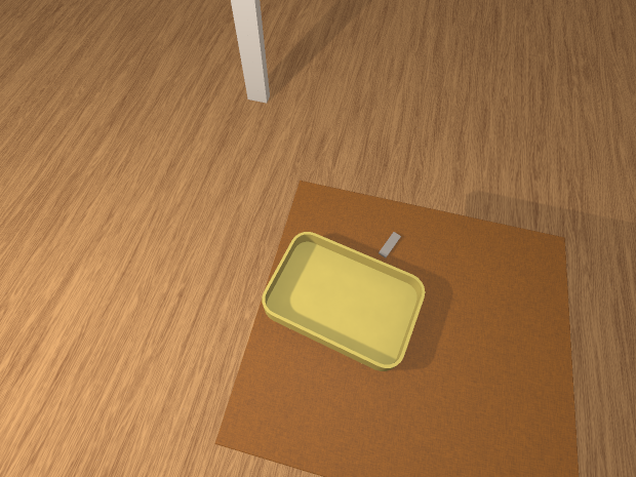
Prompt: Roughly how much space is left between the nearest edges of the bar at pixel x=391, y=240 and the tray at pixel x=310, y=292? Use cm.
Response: Approximately 3.8 cm.

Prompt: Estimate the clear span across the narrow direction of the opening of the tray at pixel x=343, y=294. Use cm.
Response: Approximately 22.7 cm.

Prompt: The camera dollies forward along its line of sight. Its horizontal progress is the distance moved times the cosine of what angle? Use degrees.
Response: Approximately 64 degrees.

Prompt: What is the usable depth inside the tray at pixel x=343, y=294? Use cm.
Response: Approximately 4.5 cm.

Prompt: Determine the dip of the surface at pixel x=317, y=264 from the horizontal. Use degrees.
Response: Approximately 0 degrees.

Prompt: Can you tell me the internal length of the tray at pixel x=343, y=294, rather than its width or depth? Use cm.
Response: Approximately 34.3 cm.

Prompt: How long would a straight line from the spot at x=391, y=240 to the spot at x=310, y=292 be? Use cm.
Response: Approximately 26.7 cm.

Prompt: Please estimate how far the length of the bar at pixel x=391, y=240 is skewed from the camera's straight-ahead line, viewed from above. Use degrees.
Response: Approximately 33 degrees.

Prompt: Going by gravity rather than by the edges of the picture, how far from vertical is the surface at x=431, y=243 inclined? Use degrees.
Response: Approximately 90 degrees.

